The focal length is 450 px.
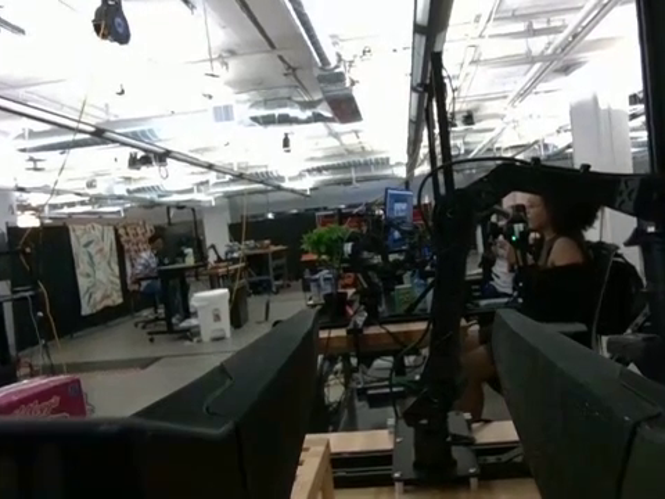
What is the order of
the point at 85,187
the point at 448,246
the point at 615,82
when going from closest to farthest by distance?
the point at 448,246 → the point at 615,82 → the point at 85,187

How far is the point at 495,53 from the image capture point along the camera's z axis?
462.3cm

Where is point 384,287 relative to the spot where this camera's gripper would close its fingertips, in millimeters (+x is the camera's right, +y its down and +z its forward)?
(206, 144, 1811)

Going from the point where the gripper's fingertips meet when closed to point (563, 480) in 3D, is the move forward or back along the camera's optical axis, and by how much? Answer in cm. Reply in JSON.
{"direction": "back", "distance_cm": 3.6}

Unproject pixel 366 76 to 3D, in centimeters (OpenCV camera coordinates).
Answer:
(37.0, -184.7, 479.8)

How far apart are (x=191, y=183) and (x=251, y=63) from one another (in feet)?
6.307

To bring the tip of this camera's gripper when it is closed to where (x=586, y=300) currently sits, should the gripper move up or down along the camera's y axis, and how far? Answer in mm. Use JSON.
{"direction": "down", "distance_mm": 174}

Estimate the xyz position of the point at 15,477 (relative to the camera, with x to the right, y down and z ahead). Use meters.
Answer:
(-0.026, 0.019, 0.039)

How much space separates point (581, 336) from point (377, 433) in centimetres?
121.2

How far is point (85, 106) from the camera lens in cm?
497.3

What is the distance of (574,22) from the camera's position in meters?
4.035

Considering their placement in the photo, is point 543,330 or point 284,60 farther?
point 284,60

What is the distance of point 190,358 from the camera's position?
4664 mm

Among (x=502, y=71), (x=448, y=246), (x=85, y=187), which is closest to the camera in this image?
(x=448, y=246)

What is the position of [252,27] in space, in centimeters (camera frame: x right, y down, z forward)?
(-68.0, -192.0, 394.2)

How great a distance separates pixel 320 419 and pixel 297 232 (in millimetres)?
3749

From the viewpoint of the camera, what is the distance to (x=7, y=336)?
3885 millimetres

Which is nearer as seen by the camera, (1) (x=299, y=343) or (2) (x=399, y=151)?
(1) (x=299, y=343)

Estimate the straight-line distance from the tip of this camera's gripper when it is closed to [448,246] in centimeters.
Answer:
53.0

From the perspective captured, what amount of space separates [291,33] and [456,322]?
410.2 cm

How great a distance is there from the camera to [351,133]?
18.317 ft

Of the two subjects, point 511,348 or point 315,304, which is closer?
point 511,348

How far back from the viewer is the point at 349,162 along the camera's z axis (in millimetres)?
5640

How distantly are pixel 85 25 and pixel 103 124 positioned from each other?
184.7 cm

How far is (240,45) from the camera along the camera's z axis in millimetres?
4217

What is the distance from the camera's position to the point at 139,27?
378.8 cm

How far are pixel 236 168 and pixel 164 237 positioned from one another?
1.244m
